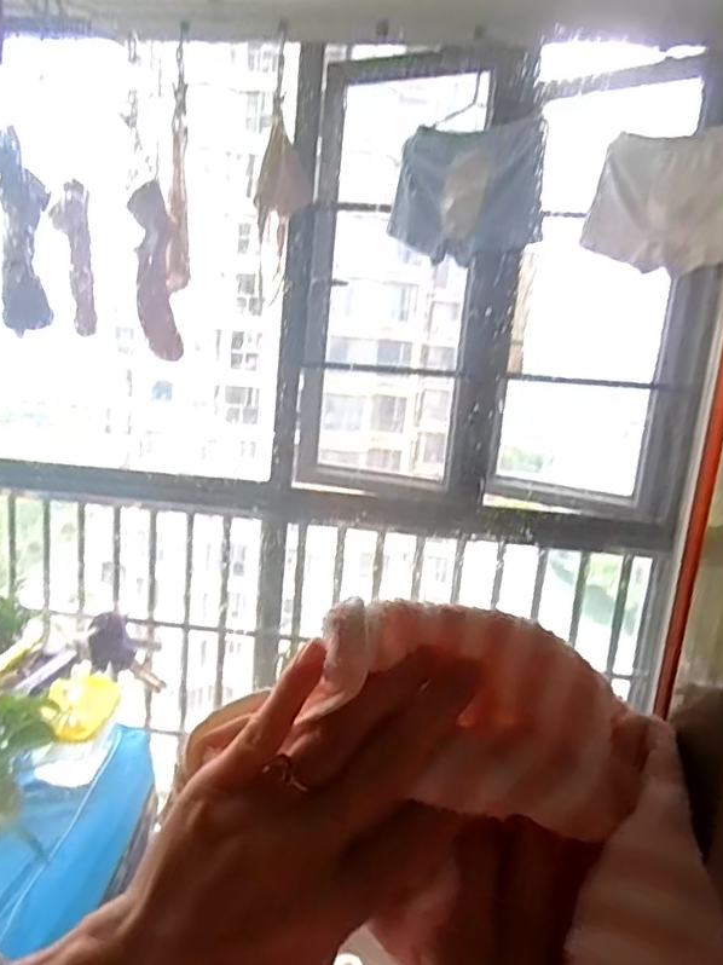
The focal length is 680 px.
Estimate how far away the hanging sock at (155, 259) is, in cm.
85.4
